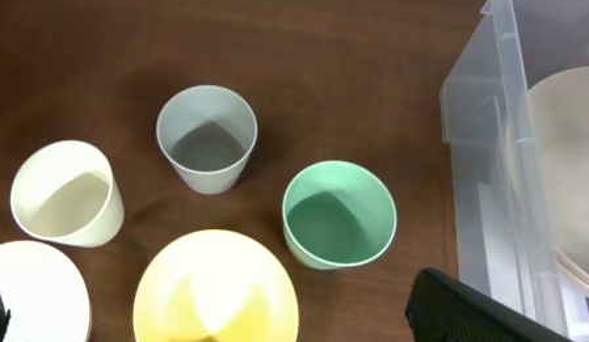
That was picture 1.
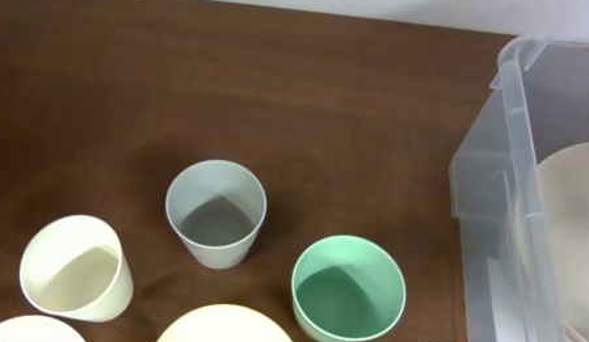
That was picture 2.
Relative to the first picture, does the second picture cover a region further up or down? up
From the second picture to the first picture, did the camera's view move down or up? down
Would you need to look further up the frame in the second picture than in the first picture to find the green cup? no
